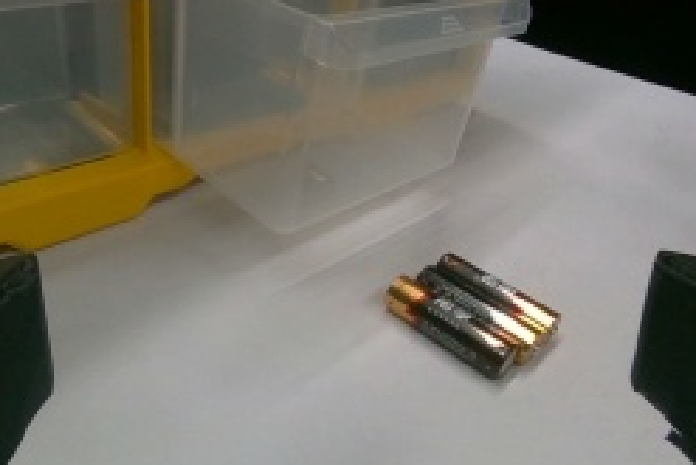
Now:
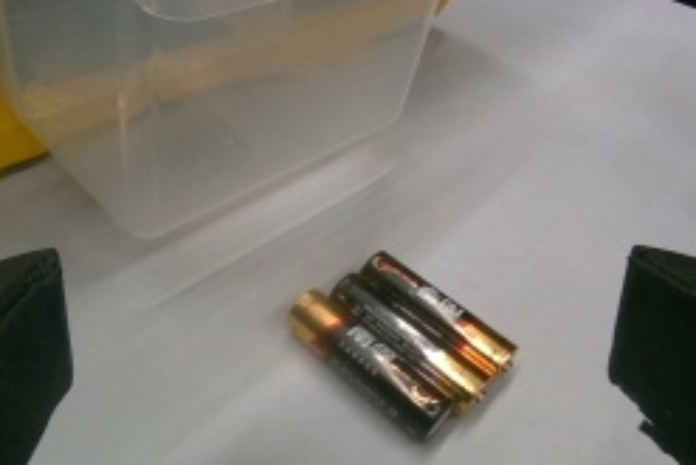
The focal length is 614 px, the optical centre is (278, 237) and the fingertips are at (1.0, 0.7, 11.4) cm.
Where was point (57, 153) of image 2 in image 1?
[209, 179]
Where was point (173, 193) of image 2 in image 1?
[309, 200]
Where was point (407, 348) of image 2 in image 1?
[478, 313]
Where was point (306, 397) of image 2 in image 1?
[401, 352]
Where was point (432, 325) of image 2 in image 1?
[495, 299]
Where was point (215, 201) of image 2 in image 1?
[331, 210]
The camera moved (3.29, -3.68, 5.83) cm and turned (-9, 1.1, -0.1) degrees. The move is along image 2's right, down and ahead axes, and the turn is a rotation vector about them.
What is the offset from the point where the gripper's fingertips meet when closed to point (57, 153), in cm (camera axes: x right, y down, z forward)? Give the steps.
Same point in image 1: (209, 179)
Lens distortion: small
Without the rotation = (209, 179) rotated by (9, -1.1, 0.1) degrees = (195, 79)
Parallax in x = 195 - 57 = 138 px
Pixels from centre = 195 - 278 = -83 px
Depth = (focal length * move right - pixels from centre * move ahead) / parallax = (614 * 3.29 - (-83) * 5.83) / 138 = (2020.06 - (-483.89)) / 138 = 2503.95 / 138 = 18.1 cm
Right of the camera = (x - centre x) * depth / focal length = (57 - 278) * 18.1 / 614 = -6.5 cm
Down from the camera = (y - centre y) * depth / focal length = (153 - 237) * 18.1 / 614 = -2.5 cm
From the fingertips = (right, down, depth) - fingertips = (-6.5, -2.5, 18.1) - (1.0, 0.7, 11.4) = (-7.5, -3.2, 6.7) cm
If I closed now, would that point be between the fingertips? no
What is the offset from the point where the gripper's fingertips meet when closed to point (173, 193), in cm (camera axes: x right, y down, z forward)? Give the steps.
Same point in image 1: (309, 200)
Lens distortion: small
Without the rotation = (309, 200) rotated by (9, -1.1, 0.1) degrees = (298, 102)
Parallax in x = 298 - 173 = 125 px
Pixels from centre = 298 - 278 = 20 px
Depth = (focal length * move right - pixels from centre * move ahead) / parallax = (614 * 3.29 - 20 * 5.83) / 125 = (2020.06 - 116.6) / 125 = 1903.46 / 125 = 15.2 cm
Right of the camera = (x - centre x) * depth / focal length = (173 - 278) * 15.2 / 614 = -2.6 cm
Down from the camera = (y - centre y) * depth / focal length = (193 - 237) * 15.2 / 614 = -1.1 cm
From the fingertips = (right, down, depth) - fingertips = (-2.6, -1.1, 15.2) - (1.0, 0.7, 11.4) = (-3.6, -1.8, 3.8) cm
If I closed now, would that point be between the fingertips? no
